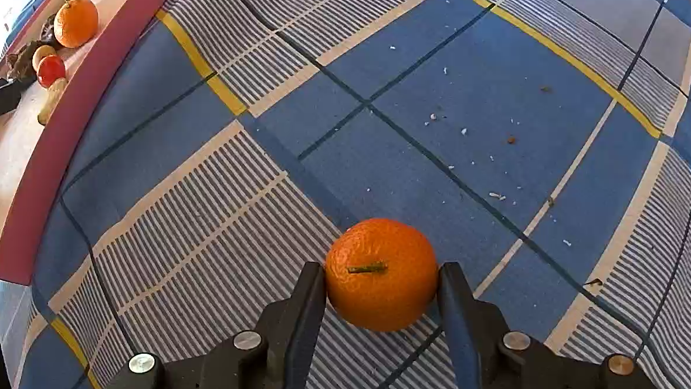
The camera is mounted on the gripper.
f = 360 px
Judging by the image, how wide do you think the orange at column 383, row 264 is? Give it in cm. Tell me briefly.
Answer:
roughly 3.6 centimetres
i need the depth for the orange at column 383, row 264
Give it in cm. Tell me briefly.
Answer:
Looks like 10.9 centimetres.
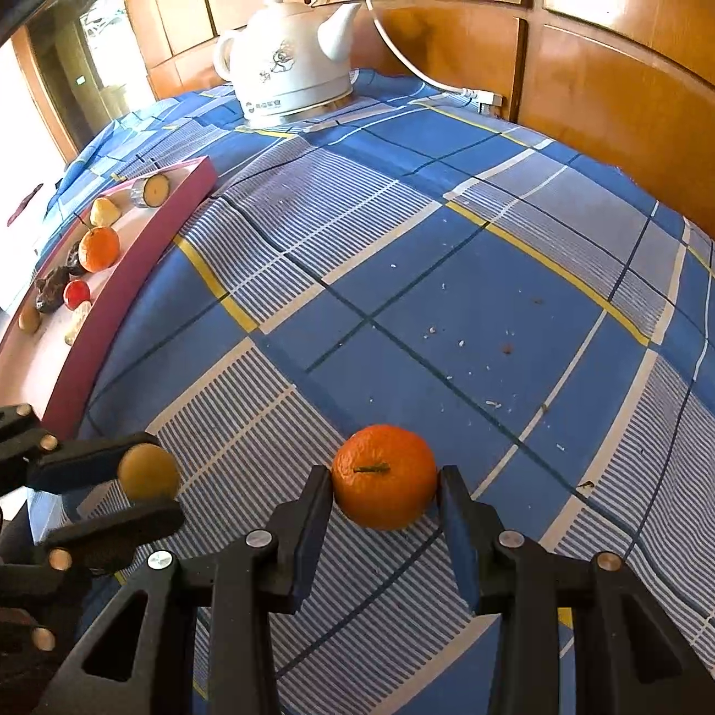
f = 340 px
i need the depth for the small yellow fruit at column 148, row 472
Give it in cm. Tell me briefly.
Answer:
Looks like 9.1 centimetres.
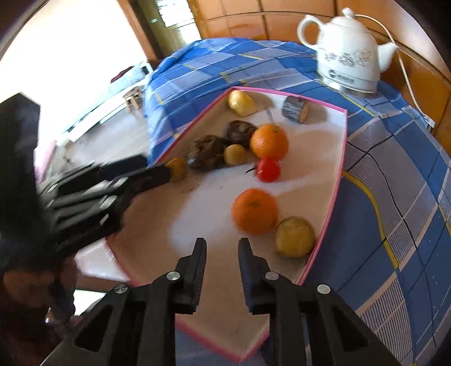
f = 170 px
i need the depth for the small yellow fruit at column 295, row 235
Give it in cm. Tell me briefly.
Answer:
Looks like 12.1 centimetres.
